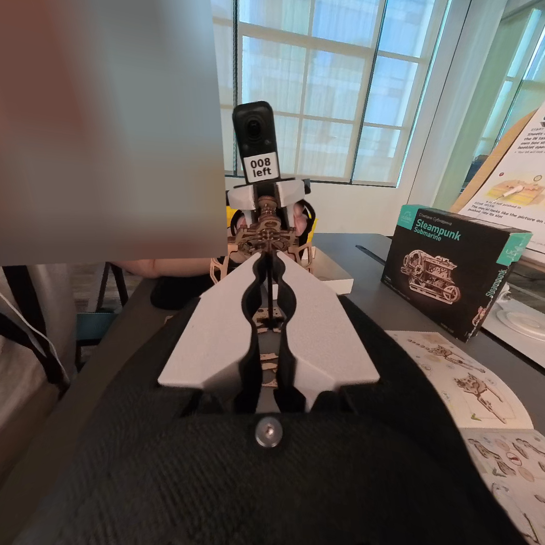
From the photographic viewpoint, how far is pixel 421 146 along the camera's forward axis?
3.011 metres

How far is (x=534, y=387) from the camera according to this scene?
28.4 centimetres

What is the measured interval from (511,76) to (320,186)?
9.135ft

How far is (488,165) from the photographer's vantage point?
41.6cm

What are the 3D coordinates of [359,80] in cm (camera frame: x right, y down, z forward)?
(99.6, -220.2, 262.6)

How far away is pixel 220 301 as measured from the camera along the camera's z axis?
0.307 ft

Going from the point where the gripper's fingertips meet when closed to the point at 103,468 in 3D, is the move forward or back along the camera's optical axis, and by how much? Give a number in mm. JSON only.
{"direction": "back", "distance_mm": 106}

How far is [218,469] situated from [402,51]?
3889 mm

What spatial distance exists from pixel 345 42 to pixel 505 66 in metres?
1.735

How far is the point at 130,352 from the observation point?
29.2cm

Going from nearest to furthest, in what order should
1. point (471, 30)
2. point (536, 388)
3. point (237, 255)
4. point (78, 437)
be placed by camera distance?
point (237, 255), point (78, 437), point (536, 388), point (471, 30)

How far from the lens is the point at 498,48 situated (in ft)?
7.900

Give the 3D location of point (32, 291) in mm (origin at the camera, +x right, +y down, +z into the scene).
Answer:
(-247, 19, 236)

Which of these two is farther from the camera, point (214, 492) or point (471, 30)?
point (471, 30)

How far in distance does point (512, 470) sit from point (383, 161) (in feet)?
11.650

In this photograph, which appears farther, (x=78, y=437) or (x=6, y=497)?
(x=78, y=437)

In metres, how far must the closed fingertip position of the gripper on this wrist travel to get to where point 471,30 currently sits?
3.997

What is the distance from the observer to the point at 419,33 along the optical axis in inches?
100.28

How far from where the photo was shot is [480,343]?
0.351 metres

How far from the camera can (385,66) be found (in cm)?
261.7

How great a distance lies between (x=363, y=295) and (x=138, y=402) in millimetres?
456

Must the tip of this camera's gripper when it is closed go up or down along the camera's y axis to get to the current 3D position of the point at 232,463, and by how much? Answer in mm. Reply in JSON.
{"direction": "down", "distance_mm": 51}

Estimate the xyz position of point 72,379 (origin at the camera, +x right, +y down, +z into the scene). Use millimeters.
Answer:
(-273, 146, 313)

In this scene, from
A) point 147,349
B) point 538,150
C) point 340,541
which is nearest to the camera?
point 340,541

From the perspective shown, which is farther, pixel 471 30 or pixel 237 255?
pixel 471 30

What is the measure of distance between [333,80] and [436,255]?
3097 millimetres

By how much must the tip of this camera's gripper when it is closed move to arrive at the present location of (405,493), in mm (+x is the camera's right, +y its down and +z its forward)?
(26, 53, -111)
